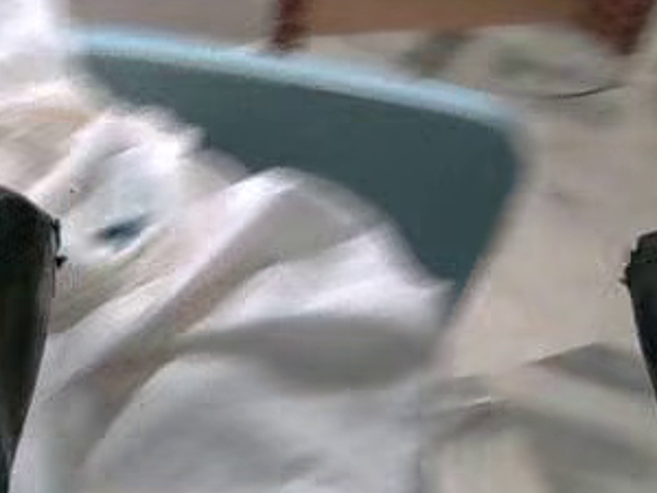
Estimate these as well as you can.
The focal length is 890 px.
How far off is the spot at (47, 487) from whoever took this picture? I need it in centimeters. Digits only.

22.1

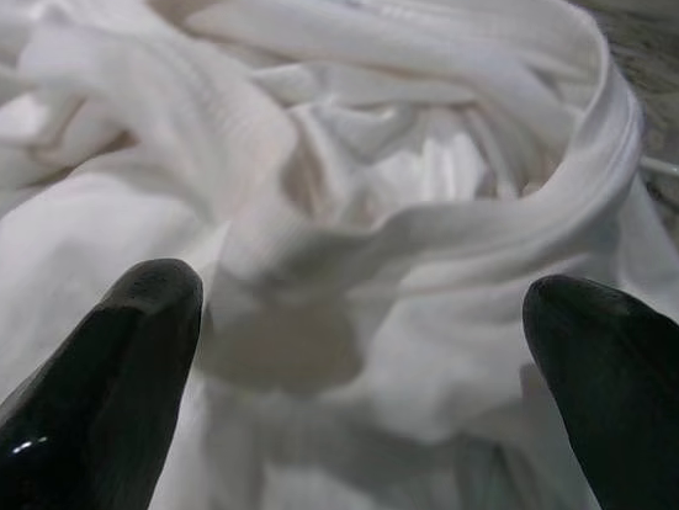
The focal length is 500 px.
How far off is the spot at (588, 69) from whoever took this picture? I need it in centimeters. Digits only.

14.2

